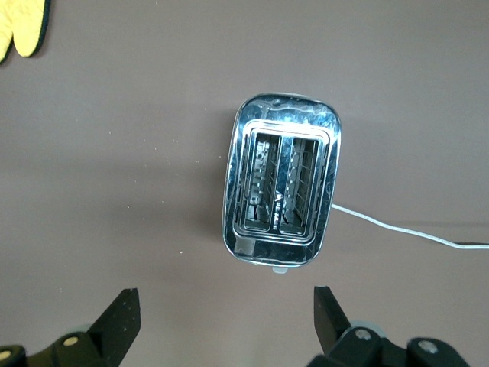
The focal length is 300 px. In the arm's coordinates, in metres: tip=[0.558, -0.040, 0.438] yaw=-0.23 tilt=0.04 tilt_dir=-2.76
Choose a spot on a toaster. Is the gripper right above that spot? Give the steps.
Toaster: pixel (281, 187)
Going straight down, the gripper lands at: (242, 200)
Error right in the image ≈ 0.054 m
Error up in the image ≈ 0.019 m
Image right, in the arm's axes = (cos(yaw), sin(yaw)) = (cos(-0.23), sin(-0.23)) = (0.974, -0.228)
Image up, in the arm's axes = (-sin(yaw), cos(yaw)) = (0.228, 0.974)
Move = error right × image right + error up × image up = 0.054 × (0.974, -0.228) + 0.019 × (0.228, 0.974) = (0.057, 0.006) m
Goal = tip + move = (0.558, -0.040) + (0.057, 0.006) = (0.615, -0.034) m
Distance to move = √(0.057² + 0.006²) = 0.057 m
Lined up (within 0.02 m)? 0.057 ≥ 0.02, so no
